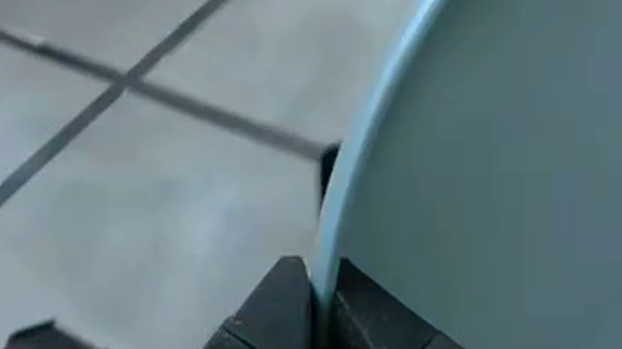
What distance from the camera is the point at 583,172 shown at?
0.428 ft

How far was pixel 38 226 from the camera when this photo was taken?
1.62 m

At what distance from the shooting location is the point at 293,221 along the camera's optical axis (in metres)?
1.59

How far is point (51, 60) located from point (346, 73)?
3.629 feet

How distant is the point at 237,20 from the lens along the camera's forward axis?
2.23m

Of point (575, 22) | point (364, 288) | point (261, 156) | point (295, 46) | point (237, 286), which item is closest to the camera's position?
point (364, 288)

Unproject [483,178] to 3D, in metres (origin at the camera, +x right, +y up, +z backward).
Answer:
(0.034, -0.001, -0.120)

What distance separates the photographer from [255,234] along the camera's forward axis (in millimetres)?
1566

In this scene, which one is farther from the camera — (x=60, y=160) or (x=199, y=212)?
(x=60, y=160)

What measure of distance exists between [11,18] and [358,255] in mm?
2646

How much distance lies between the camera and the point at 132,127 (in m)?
1.87

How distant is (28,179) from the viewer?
1.74 meters

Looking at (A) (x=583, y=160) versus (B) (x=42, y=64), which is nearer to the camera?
(A) (x=583, y=160)

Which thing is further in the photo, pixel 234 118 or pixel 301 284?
pixel 234 118

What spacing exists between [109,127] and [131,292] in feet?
2.12

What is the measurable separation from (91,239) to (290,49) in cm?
96.8

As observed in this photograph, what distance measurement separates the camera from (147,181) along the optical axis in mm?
1712

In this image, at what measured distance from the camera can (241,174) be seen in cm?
171.0

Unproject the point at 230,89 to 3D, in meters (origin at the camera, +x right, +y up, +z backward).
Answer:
(-0.275, 0.285, -1.965)

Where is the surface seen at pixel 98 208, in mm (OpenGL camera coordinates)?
(-617, -100, -1651)

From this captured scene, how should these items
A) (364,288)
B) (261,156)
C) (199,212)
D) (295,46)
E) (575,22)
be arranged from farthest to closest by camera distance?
(295,46)
(261,156)
(199,212)
(575,22)
(364,288)

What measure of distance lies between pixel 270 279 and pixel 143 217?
159.8 cm

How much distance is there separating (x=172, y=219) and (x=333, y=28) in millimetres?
982
